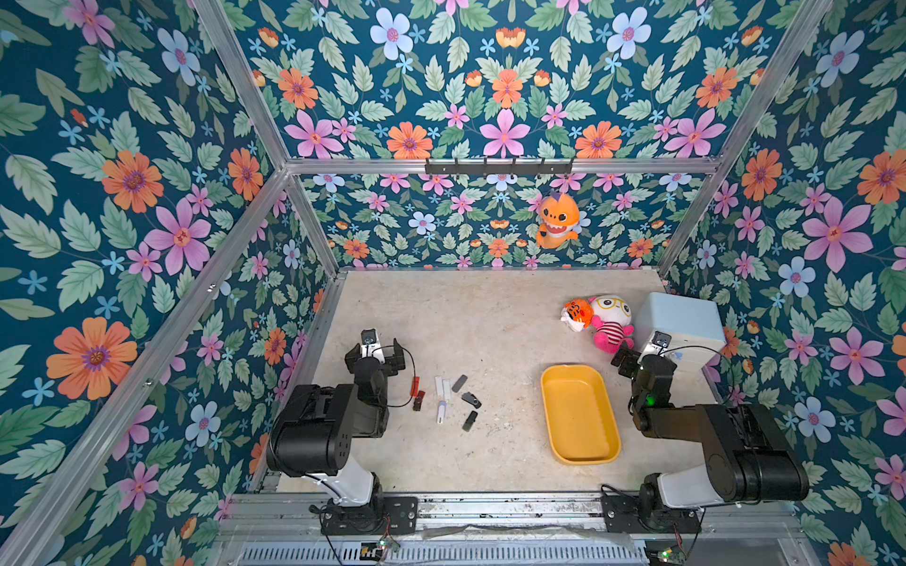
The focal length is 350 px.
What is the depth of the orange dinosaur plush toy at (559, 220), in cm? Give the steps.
True size ≈ 11.4 cm
Opposite edges: (539, 220), (579, 220)
Size in the image = 579 − 539 = 40 px
Distance from the camera = focal length × true size / size in the image = 350 × 11.4 / 40 = 99.8 cm
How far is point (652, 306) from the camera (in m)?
0.925
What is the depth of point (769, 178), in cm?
81.5
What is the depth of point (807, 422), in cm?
73.3
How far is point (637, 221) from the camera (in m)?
1.116
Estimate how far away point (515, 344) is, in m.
1.041
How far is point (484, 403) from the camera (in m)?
0.917
